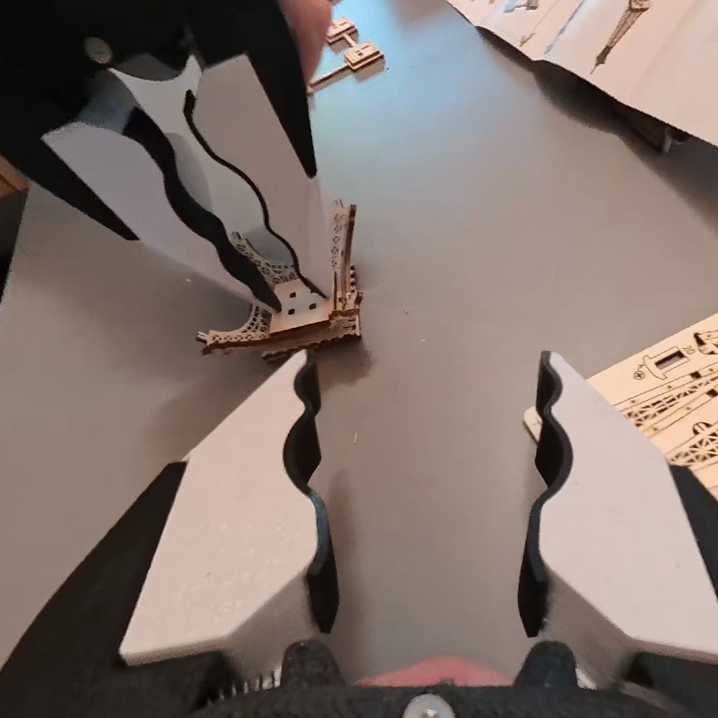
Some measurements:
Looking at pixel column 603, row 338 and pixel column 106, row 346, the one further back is pixel column 106, row 346.
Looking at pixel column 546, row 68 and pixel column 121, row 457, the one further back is pixel column 546, row 68.
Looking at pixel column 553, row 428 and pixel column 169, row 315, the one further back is pixel column 169, row 315.
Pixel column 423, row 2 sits 398mm from the camera.
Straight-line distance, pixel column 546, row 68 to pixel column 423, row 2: 160mm.
